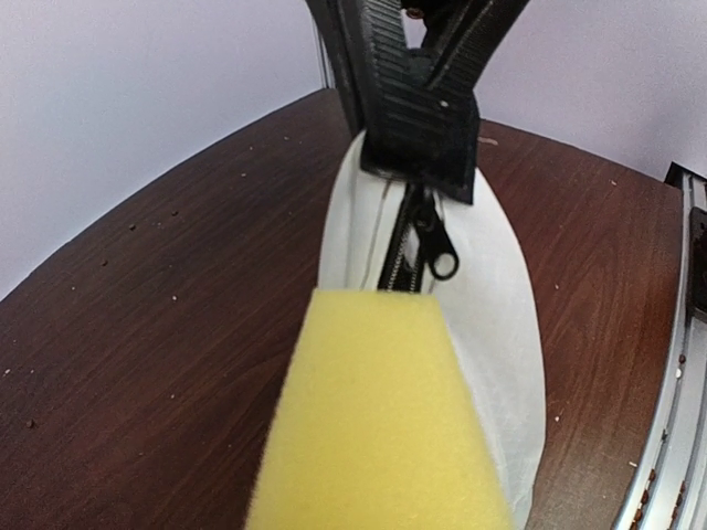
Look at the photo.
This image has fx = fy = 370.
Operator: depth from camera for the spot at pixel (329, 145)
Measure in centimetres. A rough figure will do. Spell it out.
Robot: fifty-three centimetres
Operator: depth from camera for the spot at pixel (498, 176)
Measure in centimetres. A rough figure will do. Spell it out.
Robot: forty-three centimetres
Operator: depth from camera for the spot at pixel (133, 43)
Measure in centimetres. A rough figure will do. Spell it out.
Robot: forty-three centimetres
